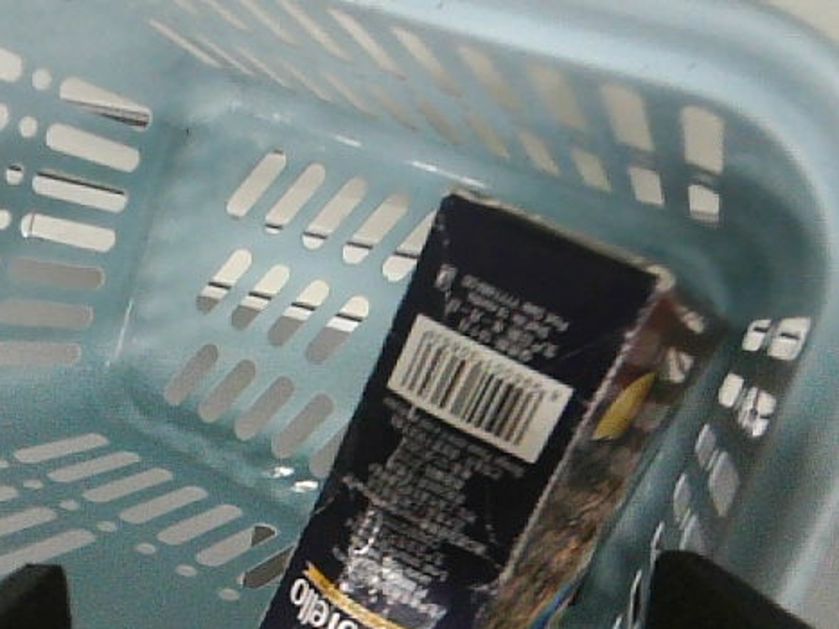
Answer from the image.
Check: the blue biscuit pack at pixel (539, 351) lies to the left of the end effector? No.
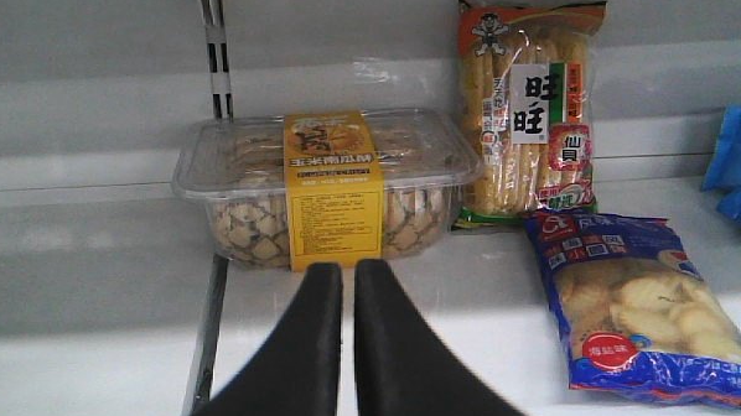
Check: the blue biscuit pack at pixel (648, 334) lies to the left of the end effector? No.
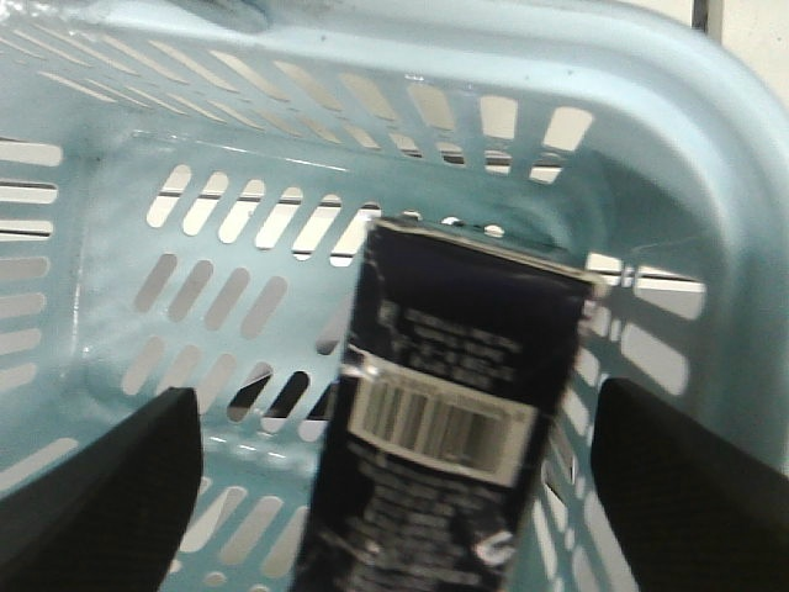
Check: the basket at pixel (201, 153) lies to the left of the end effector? Yes.
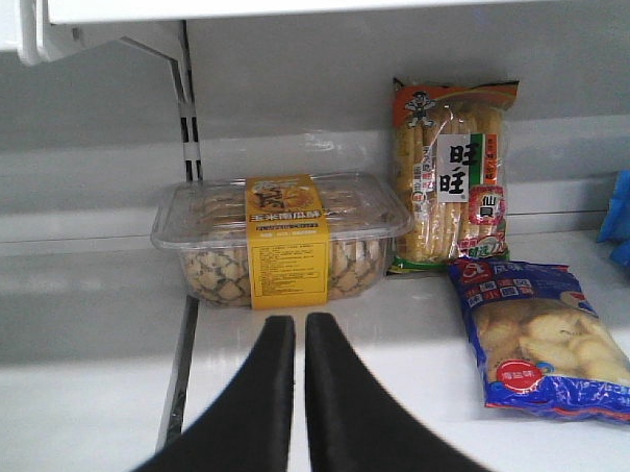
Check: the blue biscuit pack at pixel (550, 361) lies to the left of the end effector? No.
